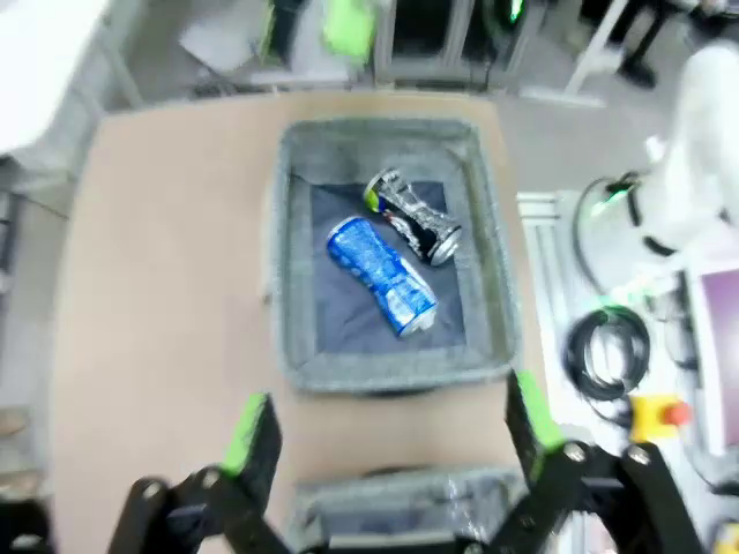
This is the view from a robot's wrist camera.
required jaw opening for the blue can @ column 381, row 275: 0.048 m
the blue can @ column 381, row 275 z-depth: 0.416 m
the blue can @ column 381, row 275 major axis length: 0.140 m
